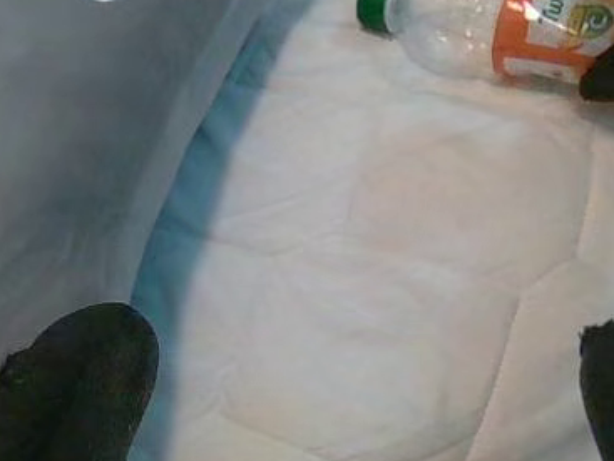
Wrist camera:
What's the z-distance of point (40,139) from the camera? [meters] That's 0.238 m.
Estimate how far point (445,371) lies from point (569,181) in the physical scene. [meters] 0.117 m or so.
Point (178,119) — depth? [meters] 0.306 m from the camera.
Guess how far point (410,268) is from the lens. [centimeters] Estimated at 33.3 cm.
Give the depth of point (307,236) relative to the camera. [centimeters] The depth is 34.6 cm.
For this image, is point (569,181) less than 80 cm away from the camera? Yes.
